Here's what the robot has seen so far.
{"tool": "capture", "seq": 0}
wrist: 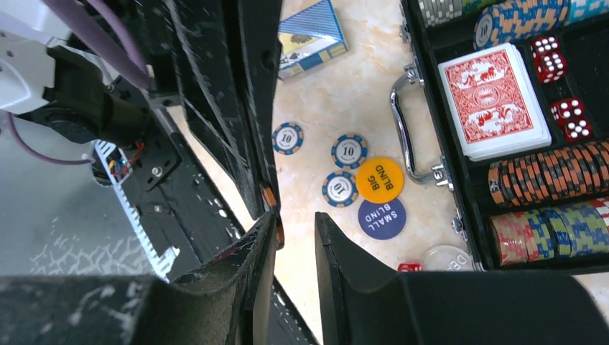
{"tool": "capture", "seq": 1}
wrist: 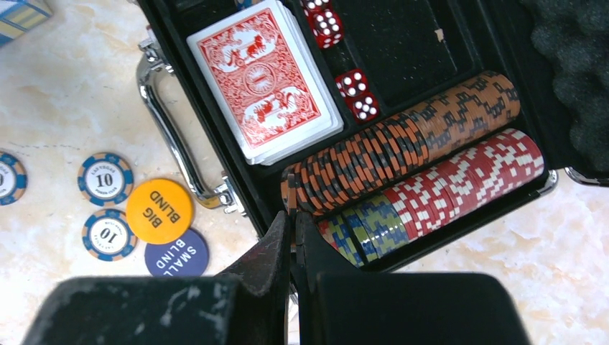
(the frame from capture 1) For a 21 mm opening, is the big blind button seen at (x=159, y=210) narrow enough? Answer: nope
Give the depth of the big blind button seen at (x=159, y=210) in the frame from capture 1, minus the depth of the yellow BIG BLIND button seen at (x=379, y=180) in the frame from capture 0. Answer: -91 mm
